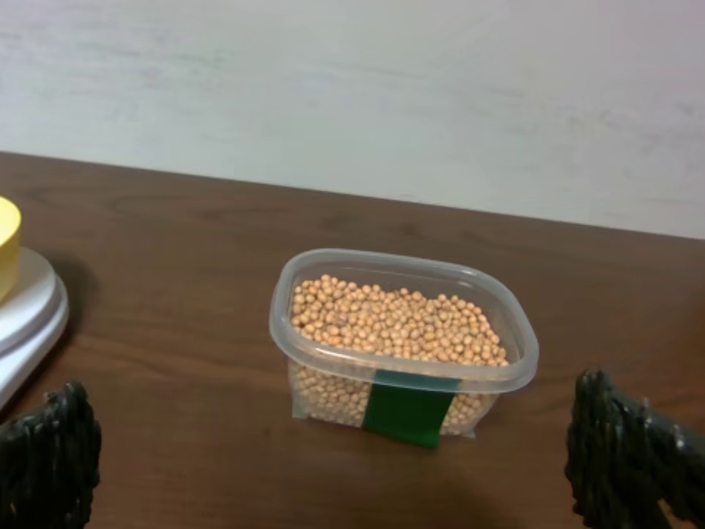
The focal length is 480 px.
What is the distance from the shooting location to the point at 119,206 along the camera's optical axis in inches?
20.05

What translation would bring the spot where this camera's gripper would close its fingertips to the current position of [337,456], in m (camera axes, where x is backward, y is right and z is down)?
(-0.188, -0.003, 0.079)

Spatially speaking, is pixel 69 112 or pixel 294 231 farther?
pixel 69 112

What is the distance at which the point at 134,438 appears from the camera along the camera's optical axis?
10.66 inches

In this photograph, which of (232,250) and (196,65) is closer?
(232,250)

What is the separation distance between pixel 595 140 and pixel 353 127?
0.301 m

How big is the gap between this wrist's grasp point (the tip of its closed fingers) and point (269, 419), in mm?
216

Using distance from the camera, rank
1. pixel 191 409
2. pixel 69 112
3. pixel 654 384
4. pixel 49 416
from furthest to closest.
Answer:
pixel 69 112 → pixel 654 384 → pixel 191 409 → pixel 49 416

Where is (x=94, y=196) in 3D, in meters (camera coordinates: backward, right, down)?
(-0.526, -0.295, -0.078)

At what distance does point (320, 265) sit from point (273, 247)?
0.504 ft

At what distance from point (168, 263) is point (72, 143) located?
0.273 metres

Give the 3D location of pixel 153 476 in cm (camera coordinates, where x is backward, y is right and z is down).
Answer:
(-25.3, -10.8, 11.6)

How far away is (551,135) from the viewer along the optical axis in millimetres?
600

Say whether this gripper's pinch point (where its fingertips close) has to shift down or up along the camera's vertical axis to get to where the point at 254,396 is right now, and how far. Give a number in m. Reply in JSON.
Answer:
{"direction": "down", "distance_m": 0.052}

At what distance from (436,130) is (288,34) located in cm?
20.7

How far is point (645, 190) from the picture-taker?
64.4 centimetres

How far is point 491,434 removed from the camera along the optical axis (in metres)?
0.317

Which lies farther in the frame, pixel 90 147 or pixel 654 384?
pixel 90 147

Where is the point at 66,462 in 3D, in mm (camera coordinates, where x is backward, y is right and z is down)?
(-84, -52, 36)

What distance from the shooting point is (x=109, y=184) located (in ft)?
1.815

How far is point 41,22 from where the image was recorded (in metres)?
0.502

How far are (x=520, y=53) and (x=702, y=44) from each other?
205 mm

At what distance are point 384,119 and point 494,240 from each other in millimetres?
195

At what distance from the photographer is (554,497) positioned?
28.2cm

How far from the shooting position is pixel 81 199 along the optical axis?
1.689ft

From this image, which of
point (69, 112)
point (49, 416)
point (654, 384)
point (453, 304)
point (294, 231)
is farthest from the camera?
point (69, 112)

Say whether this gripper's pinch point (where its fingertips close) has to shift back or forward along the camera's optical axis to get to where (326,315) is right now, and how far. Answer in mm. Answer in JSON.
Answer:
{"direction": "forward", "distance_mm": 215}
